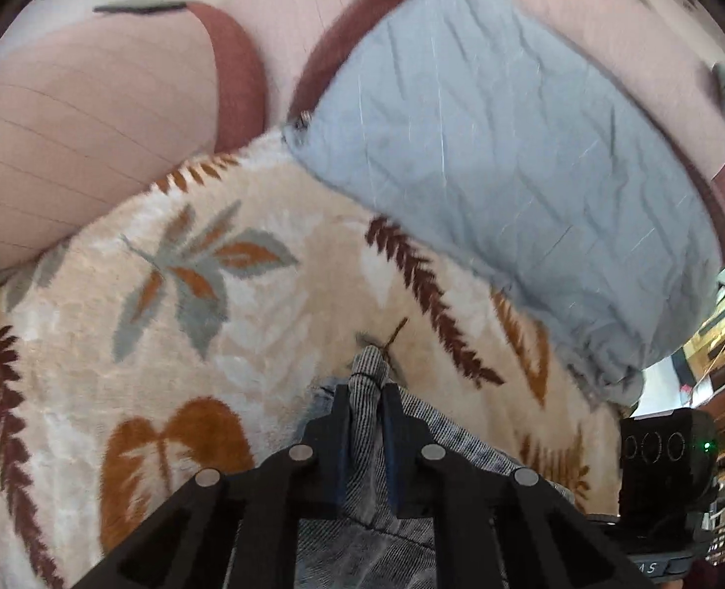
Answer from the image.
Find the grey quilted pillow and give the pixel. (508, 162)
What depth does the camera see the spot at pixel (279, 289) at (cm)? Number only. 23.9
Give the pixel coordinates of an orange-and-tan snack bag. no orange-and-tan snack bag visible
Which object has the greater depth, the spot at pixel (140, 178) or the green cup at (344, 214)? no green cup in view
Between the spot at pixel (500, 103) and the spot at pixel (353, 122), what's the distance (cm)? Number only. 17.6
